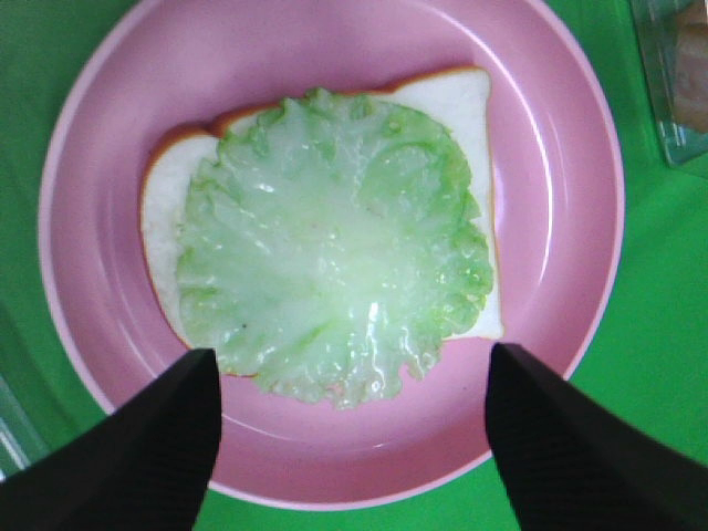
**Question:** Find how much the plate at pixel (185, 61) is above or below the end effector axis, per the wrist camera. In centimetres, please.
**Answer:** Just 6.4 cm up.

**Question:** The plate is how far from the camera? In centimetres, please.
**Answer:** Approximately 18.2 cm.

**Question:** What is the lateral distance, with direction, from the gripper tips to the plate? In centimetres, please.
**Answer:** 5.4 cm left to line up with the plate.

